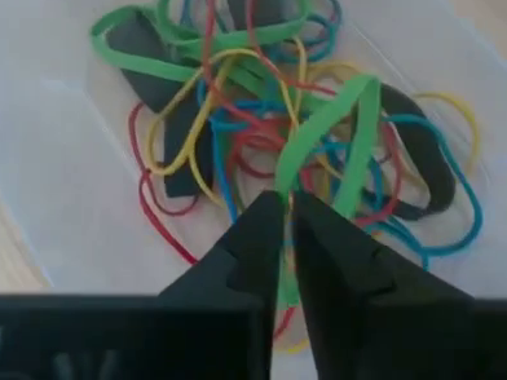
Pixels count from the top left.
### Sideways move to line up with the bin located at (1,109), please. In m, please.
left 0.139 m

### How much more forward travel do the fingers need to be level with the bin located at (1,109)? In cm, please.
about 11.4 cm

